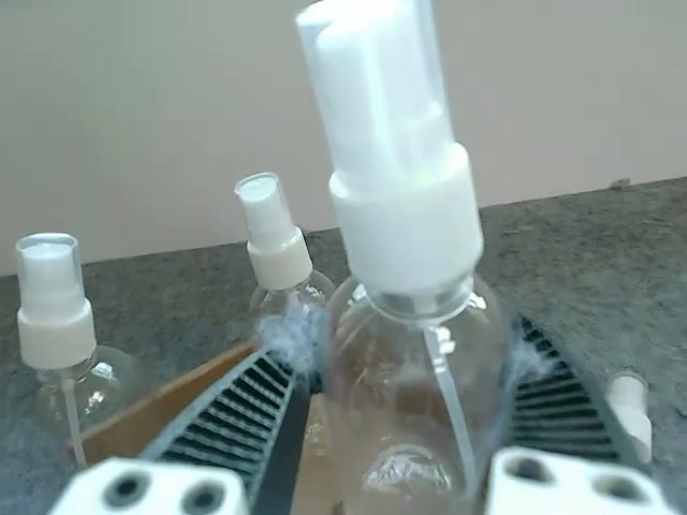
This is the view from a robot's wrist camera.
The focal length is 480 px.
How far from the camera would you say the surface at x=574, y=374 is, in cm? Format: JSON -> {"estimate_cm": 9.5}
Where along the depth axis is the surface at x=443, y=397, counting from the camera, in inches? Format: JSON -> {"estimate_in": 4.1}
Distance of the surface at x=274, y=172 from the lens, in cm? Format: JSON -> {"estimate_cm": 38.6}
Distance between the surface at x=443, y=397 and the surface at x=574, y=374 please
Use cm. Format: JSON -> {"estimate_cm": 2.6}
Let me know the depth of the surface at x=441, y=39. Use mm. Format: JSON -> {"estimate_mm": 338}
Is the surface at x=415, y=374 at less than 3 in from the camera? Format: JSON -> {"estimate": false}
